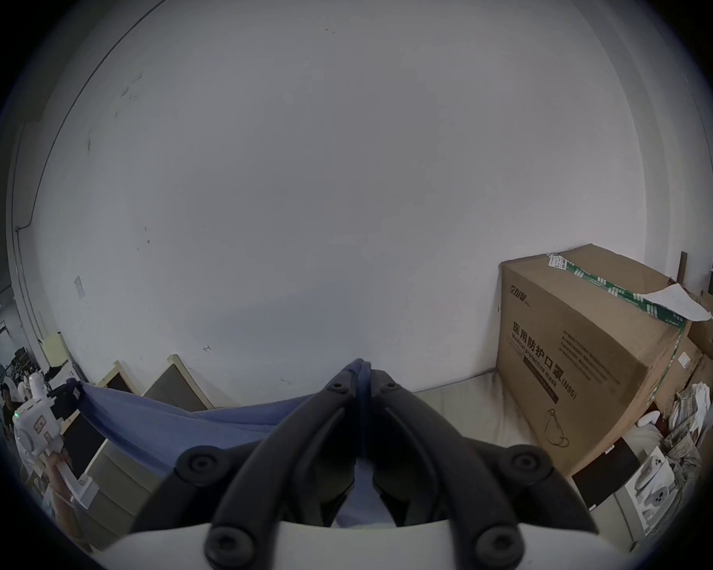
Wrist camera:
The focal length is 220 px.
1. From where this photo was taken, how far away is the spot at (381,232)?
0.666 m
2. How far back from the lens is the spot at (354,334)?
0.794 m
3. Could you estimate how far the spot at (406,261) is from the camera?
0.695 m
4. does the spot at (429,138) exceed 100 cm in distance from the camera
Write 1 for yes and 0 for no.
0
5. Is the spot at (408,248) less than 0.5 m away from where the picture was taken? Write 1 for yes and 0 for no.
0
